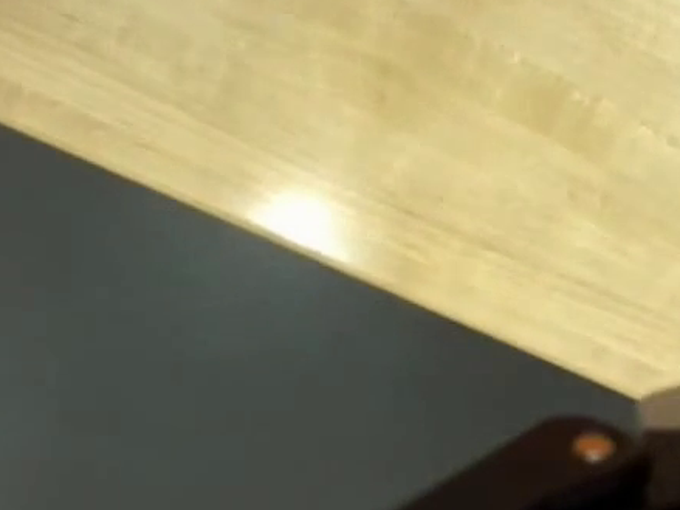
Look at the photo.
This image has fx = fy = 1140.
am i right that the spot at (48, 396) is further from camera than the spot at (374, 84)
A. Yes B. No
A
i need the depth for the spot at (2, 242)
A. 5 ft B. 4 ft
A
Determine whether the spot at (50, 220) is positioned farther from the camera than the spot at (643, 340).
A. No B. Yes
B
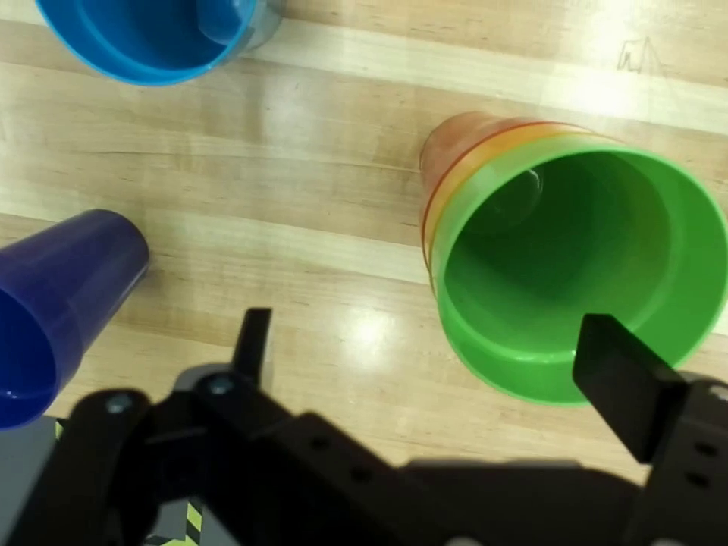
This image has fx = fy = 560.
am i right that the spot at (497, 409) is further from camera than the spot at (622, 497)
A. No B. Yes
B
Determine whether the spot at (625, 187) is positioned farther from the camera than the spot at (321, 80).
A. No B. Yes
A
